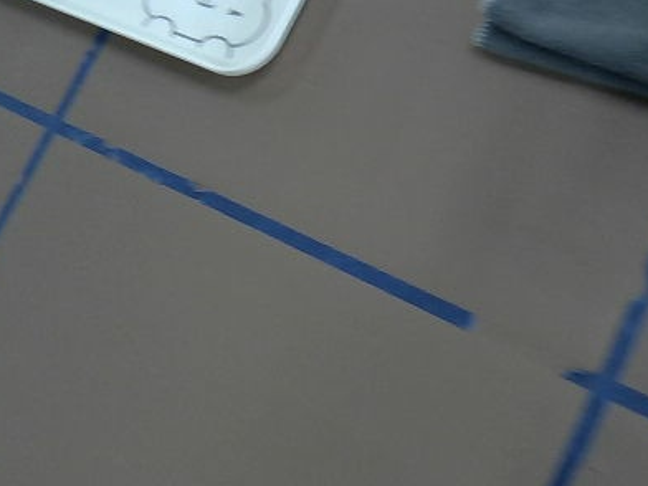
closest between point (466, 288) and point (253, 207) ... point (466, 288)
